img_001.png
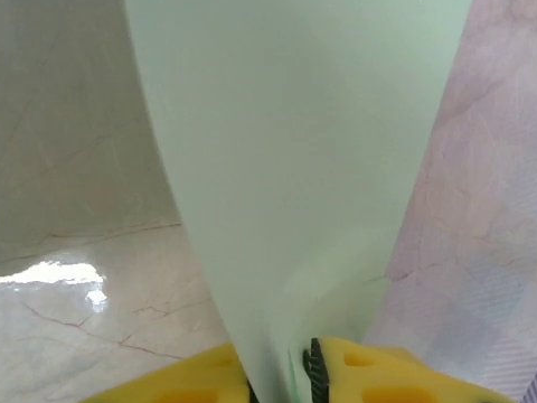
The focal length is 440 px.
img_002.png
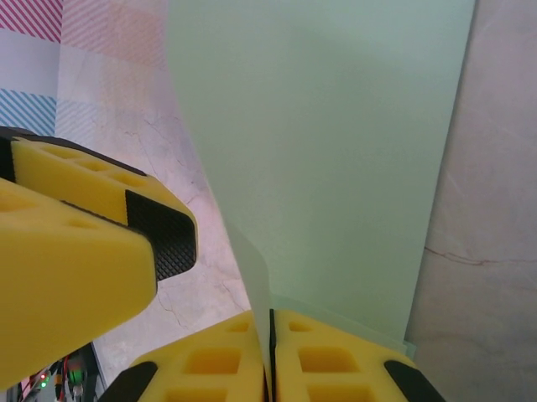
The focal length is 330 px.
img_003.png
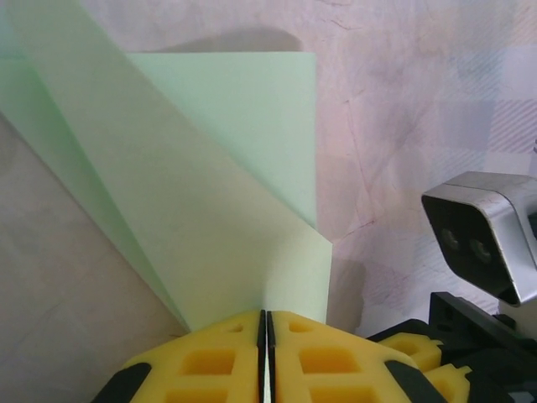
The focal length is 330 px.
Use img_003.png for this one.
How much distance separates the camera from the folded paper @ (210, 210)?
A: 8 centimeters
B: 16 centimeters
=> A
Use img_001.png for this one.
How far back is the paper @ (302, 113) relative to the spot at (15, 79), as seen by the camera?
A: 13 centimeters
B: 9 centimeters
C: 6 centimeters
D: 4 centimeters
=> D
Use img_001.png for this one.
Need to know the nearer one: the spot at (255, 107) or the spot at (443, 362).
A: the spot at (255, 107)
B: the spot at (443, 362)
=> A
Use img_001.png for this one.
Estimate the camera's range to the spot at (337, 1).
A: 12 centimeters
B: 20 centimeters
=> A
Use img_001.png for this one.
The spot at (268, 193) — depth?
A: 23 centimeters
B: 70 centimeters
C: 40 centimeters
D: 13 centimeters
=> D
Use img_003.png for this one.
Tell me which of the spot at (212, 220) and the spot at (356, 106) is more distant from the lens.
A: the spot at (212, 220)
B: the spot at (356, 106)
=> B
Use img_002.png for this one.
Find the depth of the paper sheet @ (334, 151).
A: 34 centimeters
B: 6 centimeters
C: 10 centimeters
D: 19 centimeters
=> C
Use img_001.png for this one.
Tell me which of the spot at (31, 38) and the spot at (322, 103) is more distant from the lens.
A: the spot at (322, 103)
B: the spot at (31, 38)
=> A
